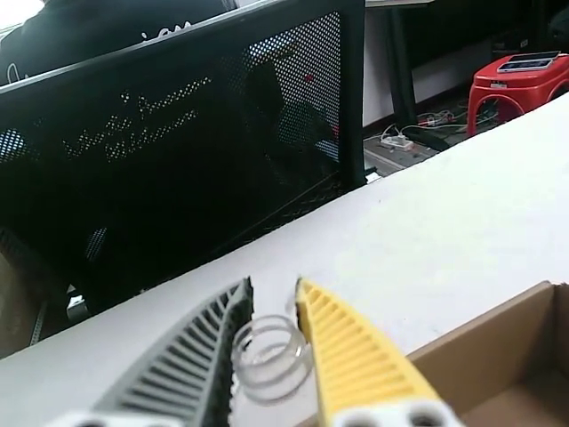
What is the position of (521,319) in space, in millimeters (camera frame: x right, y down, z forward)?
(103, 45, 175)

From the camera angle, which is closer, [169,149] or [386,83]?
[169,149]

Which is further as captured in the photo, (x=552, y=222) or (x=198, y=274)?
(x=198, y=274)

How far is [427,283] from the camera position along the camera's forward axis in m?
0.274

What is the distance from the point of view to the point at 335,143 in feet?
1.821

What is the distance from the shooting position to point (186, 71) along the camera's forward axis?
15.13 inches

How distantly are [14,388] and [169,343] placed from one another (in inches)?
11.28

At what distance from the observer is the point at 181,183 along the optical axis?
19.12 inches

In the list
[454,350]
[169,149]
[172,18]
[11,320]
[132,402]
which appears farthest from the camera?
[11,320]

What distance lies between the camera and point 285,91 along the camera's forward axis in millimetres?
464

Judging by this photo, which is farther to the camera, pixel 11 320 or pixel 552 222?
pixel 11 320

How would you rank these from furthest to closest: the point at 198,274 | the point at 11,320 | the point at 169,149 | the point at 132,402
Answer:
the point at 11,320 > the point at 169,149 > the point at 198,274 > the point at 132,402

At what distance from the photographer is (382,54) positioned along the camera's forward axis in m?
2.068

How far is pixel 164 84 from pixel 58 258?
270 mm

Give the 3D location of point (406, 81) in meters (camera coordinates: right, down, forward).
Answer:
(0.611, -0.664, 2.006)

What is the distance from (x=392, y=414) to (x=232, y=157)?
437 mm

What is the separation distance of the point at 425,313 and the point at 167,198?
34.3 cm

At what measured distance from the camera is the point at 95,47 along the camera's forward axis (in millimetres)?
614

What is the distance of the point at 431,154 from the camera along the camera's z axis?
1839 mm

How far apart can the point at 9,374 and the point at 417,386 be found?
1.140 feet

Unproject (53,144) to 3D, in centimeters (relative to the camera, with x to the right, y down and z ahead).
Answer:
(-22.5, -6.9, 39.4)

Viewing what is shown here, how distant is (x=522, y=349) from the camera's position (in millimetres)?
183

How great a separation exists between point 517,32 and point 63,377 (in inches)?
96.04
